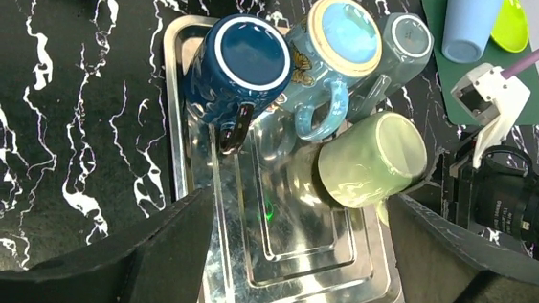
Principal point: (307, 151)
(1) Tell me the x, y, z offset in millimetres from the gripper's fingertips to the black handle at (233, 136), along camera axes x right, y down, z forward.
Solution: -67, -34, 194
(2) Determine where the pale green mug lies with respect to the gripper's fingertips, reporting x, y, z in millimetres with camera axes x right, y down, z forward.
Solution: 67, -11, 210
